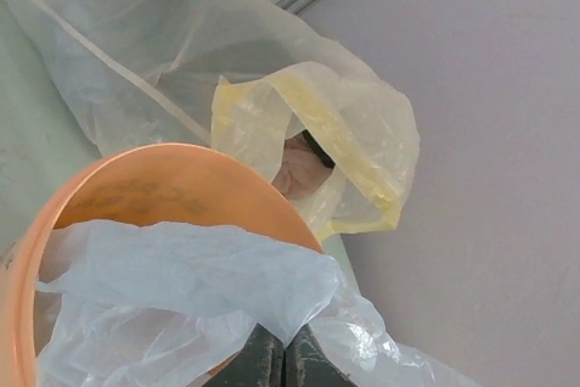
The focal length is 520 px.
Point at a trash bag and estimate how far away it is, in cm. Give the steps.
Pixel: (184, 63)
Edges: (11, 9), (414, 166)
Apparent span = √((414 - 11)² + (166 - 9)²) = 433 px
True span ≈ 44.5 cm
Depth = focal length × true span / apparent span = 520 × 44.5 / 433 = 53.4 cm
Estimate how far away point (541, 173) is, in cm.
72.4
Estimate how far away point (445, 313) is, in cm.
83.3
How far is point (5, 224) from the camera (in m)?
0.466
